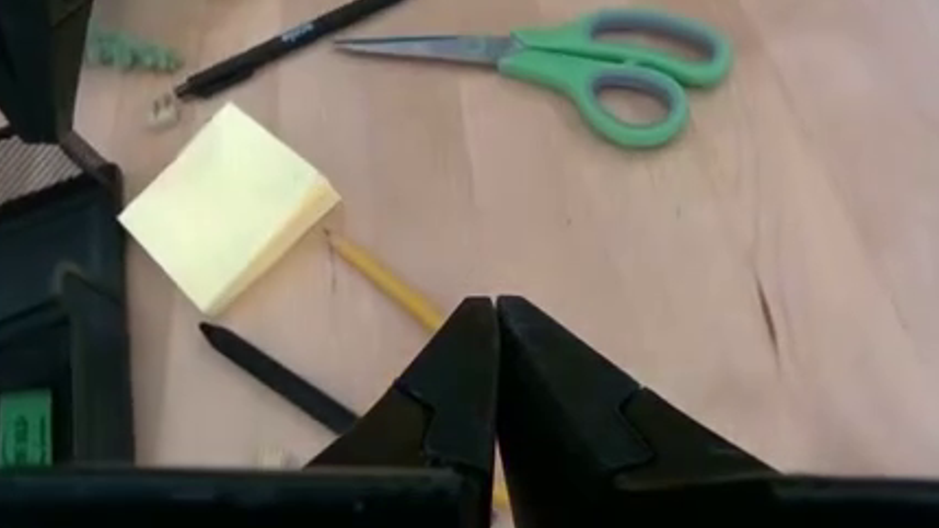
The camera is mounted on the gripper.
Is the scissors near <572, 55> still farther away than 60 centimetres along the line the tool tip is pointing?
nope

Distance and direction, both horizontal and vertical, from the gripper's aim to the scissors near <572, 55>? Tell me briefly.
Shift it 5.6 centimetres right and 0.9 centimetres up.

